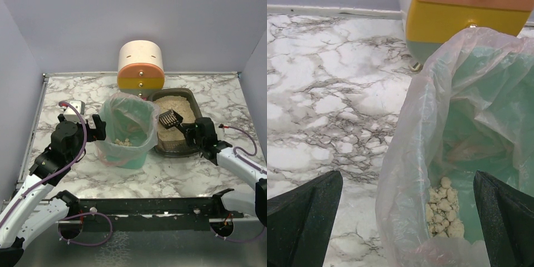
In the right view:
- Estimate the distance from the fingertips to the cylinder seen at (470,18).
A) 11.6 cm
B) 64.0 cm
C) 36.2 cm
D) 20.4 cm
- C
